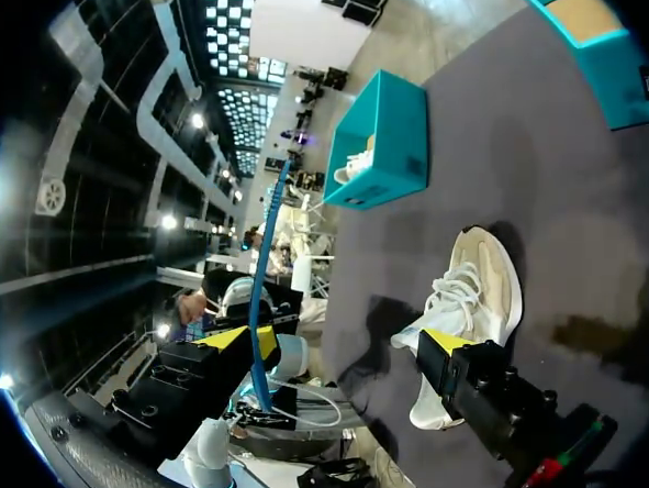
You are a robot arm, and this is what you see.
What distance is the spot at <442, 217> from the camera at, in cm?
Answer: 40.9 cm
What distance separates the shoe at <463, 308> from the camera, in cm?
Answer: 21.9 cm
Estimate how far from the lens the spot at <172, 121> is. (in cm)
Answer: 478.6 cm
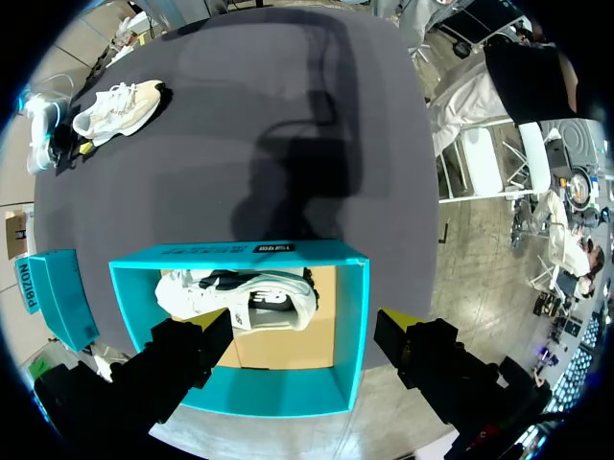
What distance is the box at <351, 336> from the camera at, in cm?
Answer: 27.5 cm
What distance separates the spot at <322, 391> from the camera, in cm?
Answer: 31.4 cm
Estimate how far from the lens the spot at <269, 222> is. (in cm)
Answer: 34.8 cm
